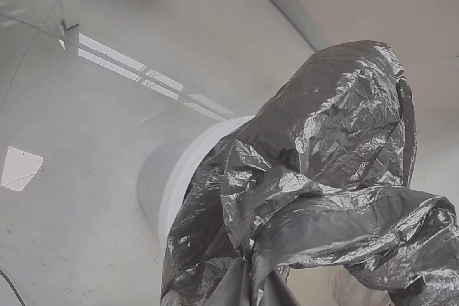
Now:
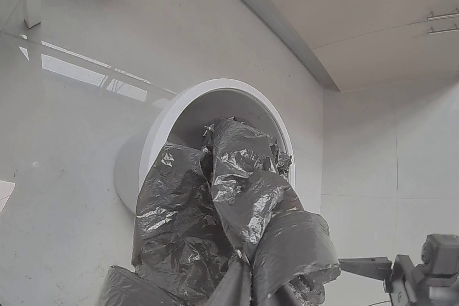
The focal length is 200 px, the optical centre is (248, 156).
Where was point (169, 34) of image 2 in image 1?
[208, 45]
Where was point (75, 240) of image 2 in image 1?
[92, 237]
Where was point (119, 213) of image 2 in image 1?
[138, 218]
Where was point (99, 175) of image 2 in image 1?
[124, 180]
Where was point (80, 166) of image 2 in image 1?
[107, 169]
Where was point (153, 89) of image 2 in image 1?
[186, 100]
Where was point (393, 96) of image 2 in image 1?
[427, 127]
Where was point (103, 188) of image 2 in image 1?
[125, 192]
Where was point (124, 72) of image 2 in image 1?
[158, 81]
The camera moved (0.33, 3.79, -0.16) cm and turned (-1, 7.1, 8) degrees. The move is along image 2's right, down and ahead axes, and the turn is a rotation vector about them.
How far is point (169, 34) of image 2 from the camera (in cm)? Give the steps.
In image 1: (208, 45)
Lens distortion: too large to triangulate
Estimated depth ≈ 41.0 cm
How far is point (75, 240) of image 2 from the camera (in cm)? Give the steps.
In image 1: (92, 237)
Lens distortion: too large to triangulate
Estimated depth ≈ 25.6 cm
